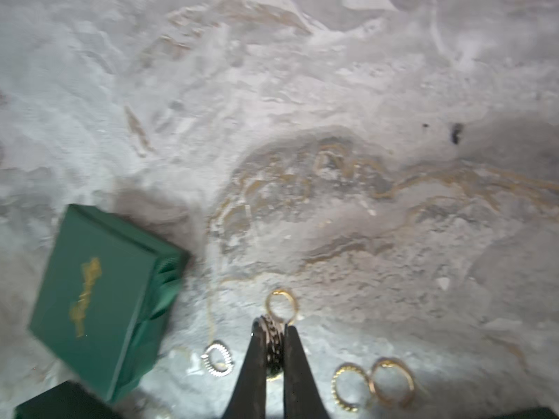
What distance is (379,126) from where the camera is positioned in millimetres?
135

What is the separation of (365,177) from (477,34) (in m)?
0.089

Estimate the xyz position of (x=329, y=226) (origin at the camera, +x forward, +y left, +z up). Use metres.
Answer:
(0.138, -0.029, -0.009)

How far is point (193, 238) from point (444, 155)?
0.527ft

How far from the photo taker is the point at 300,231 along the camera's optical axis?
0.470 feet

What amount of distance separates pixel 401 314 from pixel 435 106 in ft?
0.344

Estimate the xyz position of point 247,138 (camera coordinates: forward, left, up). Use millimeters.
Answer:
(160, 22, 46)

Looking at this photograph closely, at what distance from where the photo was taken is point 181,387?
15.9cm

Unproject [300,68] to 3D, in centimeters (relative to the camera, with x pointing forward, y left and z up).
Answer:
(15.2, -1.4, 8.6)

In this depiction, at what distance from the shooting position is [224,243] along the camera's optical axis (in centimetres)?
15.8

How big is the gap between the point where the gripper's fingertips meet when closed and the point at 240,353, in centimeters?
6.7

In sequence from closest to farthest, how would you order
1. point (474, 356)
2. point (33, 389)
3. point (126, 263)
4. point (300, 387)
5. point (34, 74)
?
point (300, 387), point (474, 356), point (126, 263), point (33, 389), point (34, 74)

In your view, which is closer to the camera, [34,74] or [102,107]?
[102,107]

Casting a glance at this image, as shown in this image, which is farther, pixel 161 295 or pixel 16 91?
pixel 16 91

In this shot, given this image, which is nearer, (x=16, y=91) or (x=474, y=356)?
(x=474, y=356)

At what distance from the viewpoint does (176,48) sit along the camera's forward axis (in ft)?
0.608

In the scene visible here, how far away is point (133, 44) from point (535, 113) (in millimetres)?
280

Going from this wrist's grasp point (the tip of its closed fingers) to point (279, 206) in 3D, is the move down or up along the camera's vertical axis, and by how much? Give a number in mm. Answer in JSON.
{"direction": "up", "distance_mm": 52}

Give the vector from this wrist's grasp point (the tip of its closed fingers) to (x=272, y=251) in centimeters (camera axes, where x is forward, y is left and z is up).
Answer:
(5.2, 0.4, 2.5)

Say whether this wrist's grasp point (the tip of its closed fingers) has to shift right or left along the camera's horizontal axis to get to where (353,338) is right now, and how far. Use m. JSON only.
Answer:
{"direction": "right", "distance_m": 0.040}

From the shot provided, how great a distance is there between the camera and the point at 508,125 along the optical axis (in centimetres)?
11.6

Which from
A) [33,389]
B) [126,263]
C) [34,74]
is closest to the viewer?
[126,263]

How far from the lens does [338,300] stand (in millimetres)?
133

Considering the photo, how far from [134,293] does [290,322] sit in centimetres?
9.1

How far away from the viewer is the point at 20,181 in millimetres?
234

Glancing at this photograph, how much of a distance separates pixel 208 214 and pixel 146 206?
5.6 centimetres

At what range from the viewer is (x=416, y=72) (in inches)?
5.16
